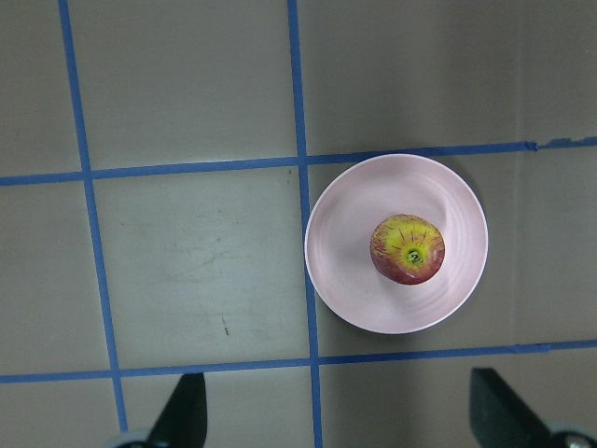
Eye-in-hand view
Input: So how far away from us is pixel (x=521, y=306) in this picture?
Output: About 20.0 inches from the camera.
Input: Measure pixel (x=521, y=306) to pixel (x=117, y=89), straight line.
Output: About 20.5 inches.
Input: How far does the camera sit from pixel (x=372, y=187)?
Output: That's 18.8 inches.
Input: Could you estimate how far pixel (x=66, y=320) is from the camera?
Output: 20.1 inches, roughly.
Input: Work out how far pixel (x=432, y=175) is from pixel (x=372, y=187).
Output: Somewhere around 2.6 inches.
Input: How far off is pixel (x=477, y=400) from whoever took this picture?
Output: Pixel (x=477, y=400) sits about 5.5 inches away.
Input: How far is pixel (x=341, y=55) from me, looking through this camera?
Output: Close to 18.1 inches.
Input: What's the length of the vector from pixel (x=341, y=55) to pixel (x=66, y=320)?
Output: That's roughly 17.3 inches.
